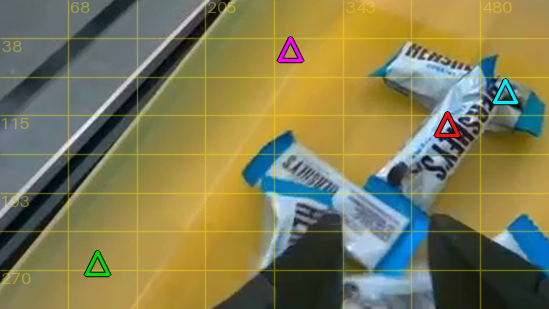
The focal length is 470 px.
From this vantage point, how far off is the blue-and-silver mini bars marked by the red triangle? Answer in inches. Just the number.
8.1
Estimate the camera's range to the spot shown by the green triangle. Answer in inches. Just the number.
8.0
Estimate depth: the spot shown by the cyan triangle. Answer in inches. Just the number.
8.1
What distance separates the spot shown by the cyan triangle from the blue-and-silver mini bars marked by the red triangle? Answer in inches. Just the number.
1.3
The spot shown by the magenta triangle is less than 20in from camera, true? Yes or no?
Yes
